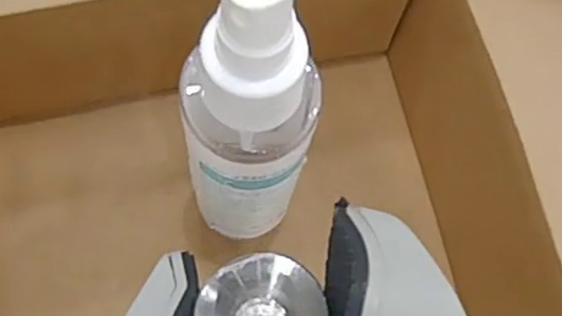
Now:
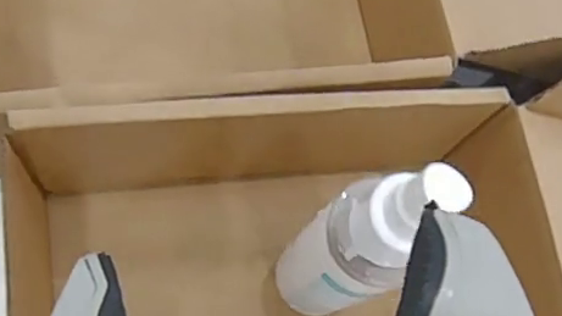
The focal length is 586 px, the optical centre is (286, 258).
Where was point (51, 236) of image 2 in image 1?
out of view
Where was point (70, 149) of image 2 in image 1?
out of view
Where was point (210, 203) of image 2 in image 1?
[119, 126]
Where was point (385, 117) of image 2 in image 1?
out of view
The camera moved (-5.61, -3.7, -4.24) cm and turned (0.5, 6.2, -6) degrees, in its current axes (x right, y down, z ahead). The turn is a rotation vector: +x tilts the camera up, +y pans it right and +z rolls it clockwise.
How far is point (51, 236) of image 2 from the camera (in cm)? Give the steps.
Same point in image 1: out of view, so can't triangulate
Depth ≈ 27.0 cm
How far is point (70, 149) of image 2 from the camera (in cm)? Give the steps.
Same point in image 1: out of view, so can't triangulate
Depth ≈ 23.5 cm
